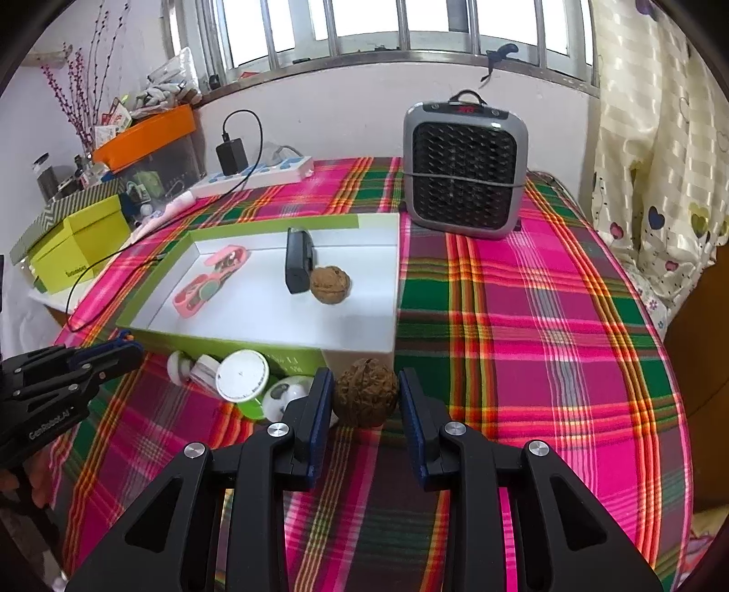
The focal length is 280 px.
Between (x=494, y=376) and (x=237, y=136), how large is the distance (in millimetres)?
700

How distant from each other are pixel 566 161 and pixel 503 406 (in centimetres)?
58.5

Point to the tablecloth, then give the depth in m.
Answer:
[546,318], 0.185 m

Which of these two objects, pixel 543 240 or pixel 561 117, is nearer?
pixel 543 240

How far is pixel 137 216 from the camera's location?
476 millimetres

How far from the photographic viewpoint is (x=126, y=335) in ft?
0.49

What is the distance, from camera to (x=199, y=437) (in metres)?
0.15

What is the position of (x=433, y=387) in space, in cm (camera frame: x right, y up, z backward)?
(4.3, -4.9, -16.1)

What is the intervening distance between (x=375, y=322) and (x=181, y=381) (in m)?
0.15

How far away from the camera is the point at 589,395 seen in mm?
136

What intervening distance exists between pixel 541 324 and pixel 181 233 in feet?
1.56

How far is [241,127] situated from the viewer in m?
0.52

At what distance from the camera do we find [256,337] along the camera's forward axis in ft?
0.66

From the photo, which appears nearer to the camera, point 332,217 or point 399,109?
point 332,217

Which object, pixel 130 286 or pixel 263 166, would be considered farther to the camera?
pixel 263 166

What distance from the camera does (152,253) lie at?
33.2 centimetres

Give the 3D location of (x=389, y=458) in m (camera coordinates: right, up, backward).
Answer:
(0.014, -0.083, -0.134)

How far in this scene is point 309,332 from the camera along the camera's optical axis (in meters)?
0.20
